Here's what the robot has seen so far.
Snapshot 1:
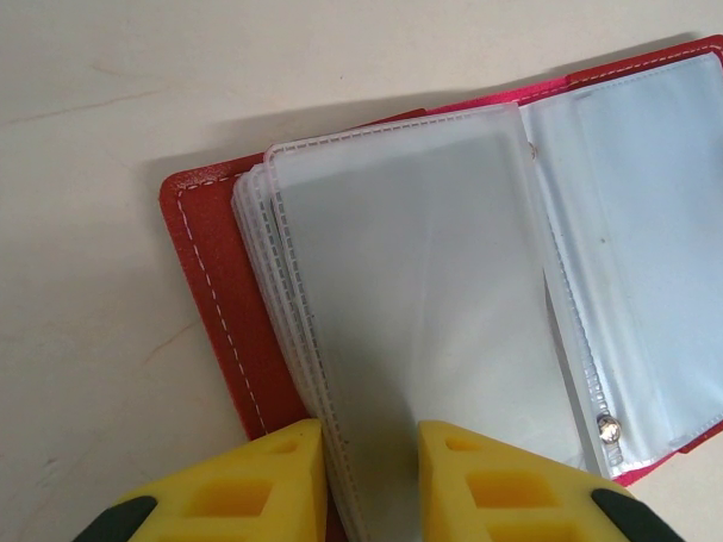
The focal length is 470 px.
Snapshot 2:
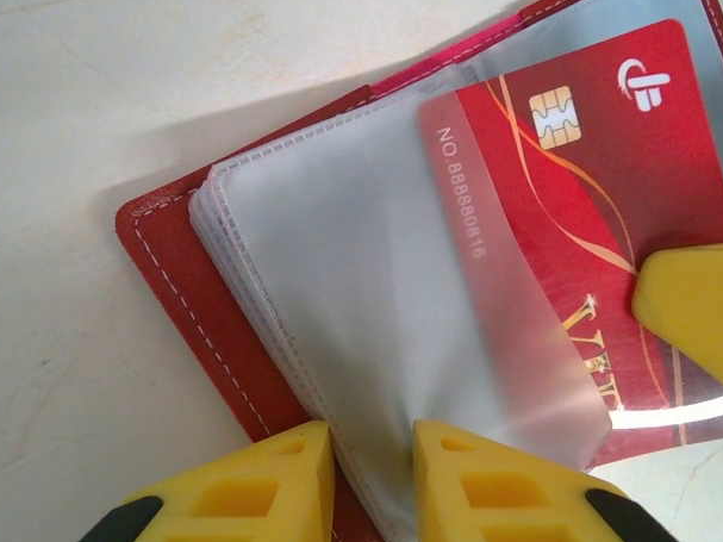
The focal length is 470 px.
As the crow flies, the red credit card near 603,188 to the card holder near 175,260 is 0.09m.
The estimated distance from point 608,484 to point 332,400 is 0.05m.
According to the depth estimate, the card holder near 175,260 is 0.09m from the camera.
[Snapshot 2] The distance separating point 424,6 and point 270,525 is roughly 0.11m.
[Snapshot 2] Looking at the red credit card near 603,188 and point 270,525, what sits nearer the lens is point 270,525.
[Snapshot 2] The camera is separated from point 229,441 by 0.09m.
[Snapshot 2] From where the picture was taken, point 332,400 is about 0.09m away.
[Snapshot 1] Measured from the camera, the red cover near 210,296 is 0.09m away.
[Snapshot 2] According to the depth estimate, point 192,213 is 0.09m from the camera.
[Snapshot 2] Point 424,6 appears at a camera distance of 0.11m.
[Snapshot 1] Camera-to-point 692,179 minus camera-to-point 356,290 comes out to 0.04m.
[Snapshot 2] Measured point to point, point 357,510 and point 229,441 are 0.03m apart.
